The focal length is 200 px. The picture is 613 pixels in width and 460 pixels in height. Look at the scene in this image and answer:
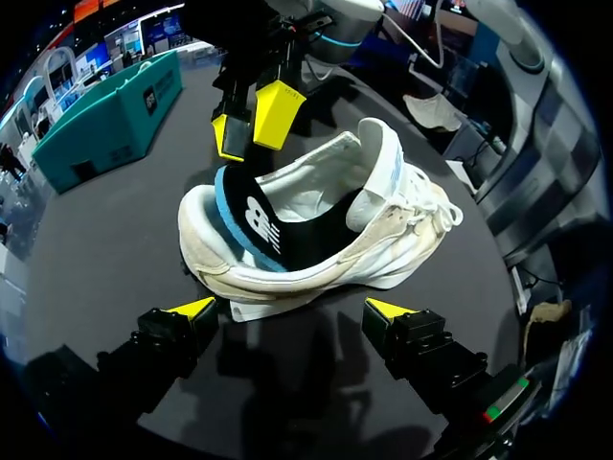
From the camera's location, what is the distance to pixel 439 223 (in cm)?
15.5

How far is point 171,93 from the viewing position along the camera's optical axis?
35.4cm

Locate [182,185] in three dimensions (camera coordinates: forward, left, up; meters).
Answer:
(0.239, 0.160, 0.060)

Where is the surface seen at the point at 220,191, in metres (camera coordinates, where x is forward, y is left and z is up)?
(0.093, 0.039, 0.019)

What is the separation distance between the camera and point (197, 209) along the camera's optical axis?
0.290 ft

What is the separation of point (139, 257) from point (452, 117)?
218.5 cm

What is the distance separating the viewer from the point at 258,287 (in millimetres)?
107

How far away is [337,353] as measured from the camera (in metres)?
0.161

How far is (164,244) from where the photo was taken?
0.636ft

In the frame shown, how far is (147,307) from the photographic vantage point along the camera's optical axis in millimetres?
156

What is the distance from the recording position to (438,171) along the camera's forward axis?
32.4 cm

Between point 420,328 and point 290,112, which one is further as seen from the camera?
point 290,112

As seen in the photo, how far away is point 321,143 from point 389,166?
0.813 ft

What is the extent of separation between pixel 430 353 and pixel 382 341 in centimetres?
2.9

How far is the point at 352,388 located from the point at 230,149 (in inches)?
9.11

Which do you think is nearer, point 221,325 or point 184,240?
point 184,240

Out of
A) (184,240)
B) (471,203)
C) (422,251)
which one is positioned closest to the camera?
(184,240)

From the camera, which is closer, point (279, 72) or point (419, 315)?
point (419, 315)

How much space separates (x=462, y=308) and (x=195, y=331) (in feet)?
0.950

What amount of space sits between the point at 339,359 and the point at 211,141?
350mm

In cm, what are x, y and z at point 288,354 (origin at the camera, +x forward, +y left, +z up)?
(15.8, 1.0, -11.2)

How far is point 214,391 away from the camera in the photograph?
12.8 cm

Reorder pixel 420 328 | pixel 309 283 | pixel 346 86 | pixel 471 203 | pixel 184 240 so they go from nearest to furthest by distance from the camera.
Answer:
1. pixel 420 328
2. pixel 184 240
3. pixel 309 283
4. pixel 471 203
5. pixel 346 86
